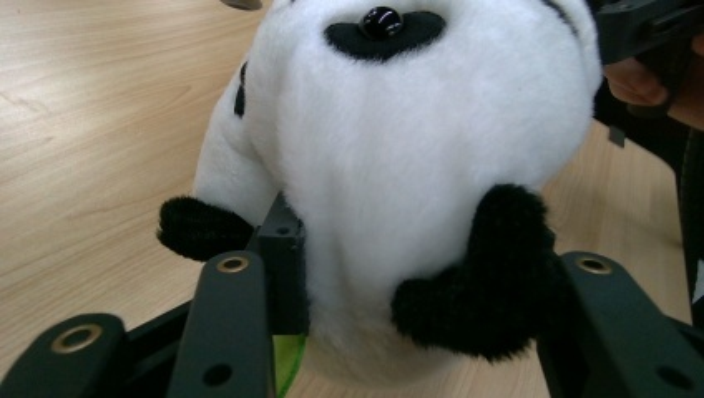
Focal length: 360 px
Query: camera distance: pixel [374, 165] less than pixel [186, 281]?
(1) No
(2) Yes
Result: (2) Yes
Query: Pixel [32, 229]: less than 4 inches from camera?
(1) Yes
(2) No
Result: (2) No
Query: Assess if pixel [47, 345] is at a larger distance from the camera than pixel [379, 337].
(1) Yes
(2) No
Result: (2) No
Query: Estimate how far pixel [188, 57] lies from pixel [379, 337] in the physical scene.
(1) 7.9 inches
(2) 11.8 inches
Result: (2) 11.8 inches
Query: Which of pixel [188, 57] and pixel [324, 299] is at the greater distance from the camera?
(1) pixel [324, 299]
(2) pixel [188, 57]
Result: (2) pixel [188, 57]
